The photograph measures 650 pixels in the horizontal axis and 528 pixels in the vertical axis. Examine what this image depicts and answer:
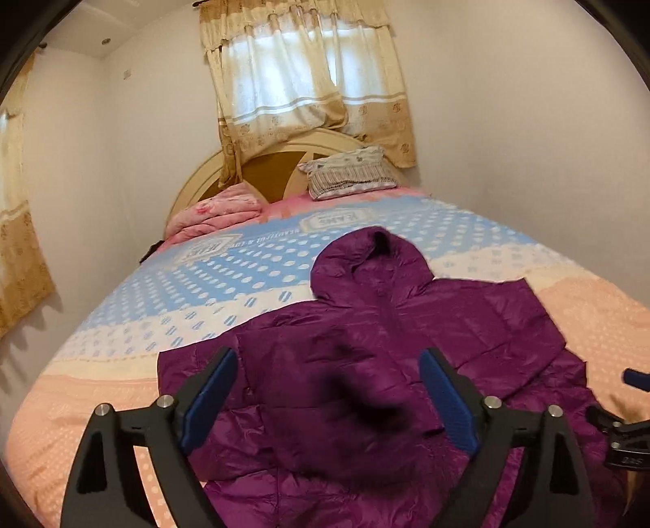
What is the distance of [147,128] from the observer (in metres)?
1.31

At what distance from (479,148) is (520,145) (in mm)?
451

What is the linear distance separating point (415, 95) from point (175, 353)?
2097mm

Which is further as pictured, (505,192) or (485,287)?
(505,192)

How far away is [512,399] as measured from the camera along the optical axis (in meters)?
0.17

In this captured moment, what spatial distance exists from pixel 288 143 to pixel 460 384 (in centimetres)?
176.6

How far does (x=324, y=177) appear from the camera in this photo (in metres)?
1.47

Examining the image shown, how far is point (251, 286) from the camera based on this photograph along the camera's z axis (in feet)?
1.83

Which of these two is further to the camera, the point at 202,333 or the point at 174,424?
the point at 202,333

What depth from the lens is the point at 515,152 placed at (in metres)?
1.12

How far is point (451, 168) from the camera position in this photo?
170.9 centimetres

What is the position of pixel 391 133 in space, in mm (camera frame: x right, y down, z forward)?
(477, -1087, 1588)

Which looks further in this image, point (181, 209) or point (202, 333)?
point (181, 209)

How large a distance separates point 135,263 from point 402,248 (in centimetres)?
226.2

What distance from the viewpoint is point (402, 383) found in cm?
24.3

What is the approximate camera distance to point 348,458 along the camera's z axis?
17.1 cm

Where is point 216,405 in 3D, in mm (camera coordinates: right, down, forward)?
(-42, 47, 79)
